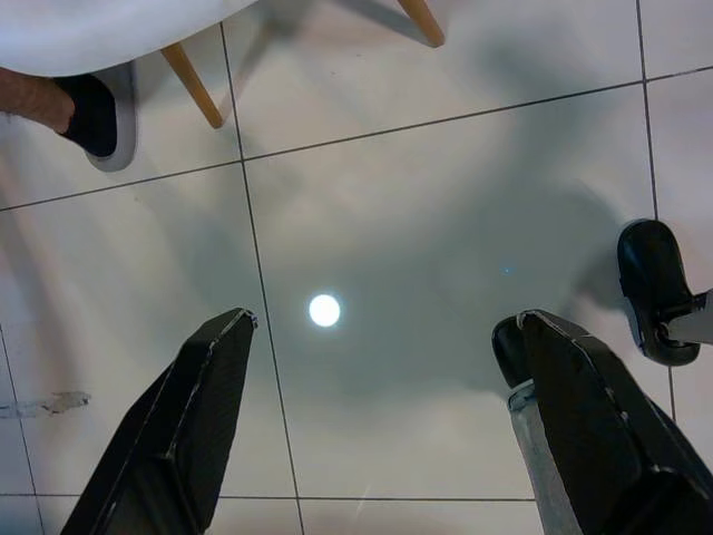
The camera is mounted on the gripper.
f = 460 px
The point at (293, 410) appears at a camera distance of 0.764 m.
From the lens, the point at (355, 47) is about 0.664 m away.
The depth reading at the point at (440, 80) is 0.642 m.
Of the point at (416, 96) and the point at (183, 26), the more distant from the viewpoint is the point at (416, 96).
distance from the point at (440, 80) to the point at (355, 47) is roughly 0.135 m
